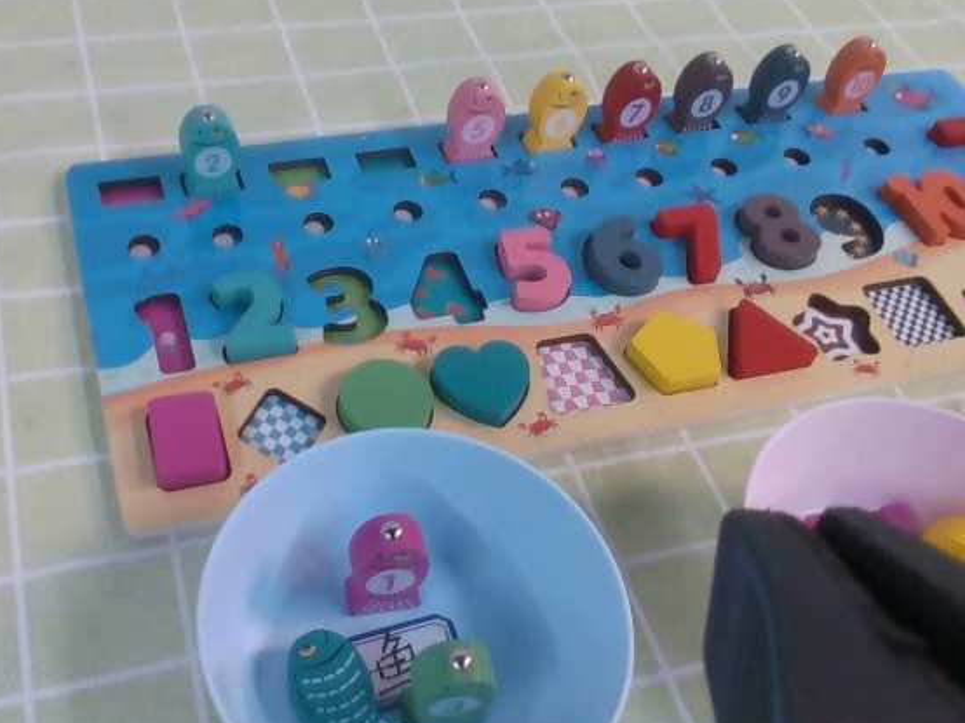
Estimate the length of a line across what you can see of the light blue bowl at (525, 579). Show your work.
Real size ≈ 11.6 cm
Opposite edges: (199, 601), (626, 601)
Size in the image = 626 - 199 = 427 px
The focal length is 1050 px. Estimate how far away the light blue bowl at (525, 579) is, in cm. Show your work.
Depth = focal length * real size / size in the image = 1050 * 11.6 / 427 = 28.5 cm
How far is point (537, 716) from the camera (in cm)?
29.3
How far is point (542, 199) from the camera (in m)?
0.46
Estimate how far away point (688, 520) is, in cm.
36.9
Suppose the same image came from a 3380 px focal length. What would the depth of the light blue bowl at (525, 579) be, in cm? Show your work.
Depth = focal length * real size / size in the image = 3380 * 11.6 / 427 = 91.8 cm
